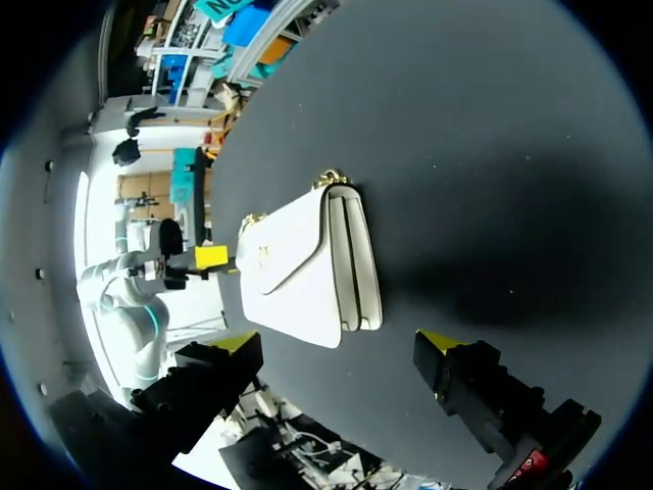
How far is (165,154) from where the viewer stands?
2.106 meters

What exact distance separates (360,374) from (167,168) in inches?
144.85

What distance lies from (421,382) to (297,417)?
1.335 m

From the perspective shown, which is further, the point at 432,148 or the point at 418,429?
the point at 418,429

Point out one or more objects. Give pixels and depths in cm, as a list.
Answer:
- handbag (306,266): 17.8 cm

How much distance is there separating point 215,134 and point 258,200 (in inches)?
137.10

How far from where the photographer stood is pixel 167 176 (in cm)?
235.7

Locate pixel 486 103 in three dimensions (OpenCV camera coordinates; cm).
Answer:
(10.7, -10.9, 10.0)

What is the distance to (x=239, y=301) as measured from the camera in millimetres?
515

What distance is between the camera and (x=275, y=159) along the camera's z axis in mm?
305

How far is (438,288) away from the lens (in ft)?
0.496

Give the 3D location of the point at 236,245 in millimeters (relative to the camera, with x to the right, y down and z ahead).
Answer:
(-244, -20, 477)

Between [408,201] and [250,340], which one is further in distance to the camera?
[408,201]

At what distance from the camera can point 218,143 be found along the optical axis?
273.7 centimetres

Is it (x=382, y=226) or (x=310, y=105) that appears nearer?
(x=382, y=226)

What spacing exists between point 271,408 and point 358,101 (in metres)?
2.544

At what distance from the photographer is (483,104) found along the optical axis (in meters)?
0.102

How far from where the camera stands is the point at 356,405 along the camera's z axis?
231 mm
